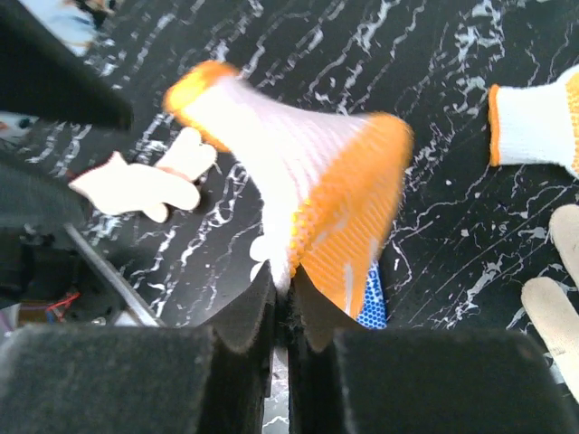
camera range to the spot at pixel (137, 110): 48 cm
the spot at pixel (137, 110) to the spot at pixel (464, 255) straight line: 44 cm
front-most of the spot at pixel (328, 208), the spot at pixel (464, 255): the spot at pixel (328, 208)
closest to lens, the spot at pixel (541, 405) or the spot at pixel (441, 322): the spot at pixel (541, 405)
lens-to-spot at pixel (27, 183) distance: 10 cm
distance camera to the spot at pixel (307, 261): 12 cm
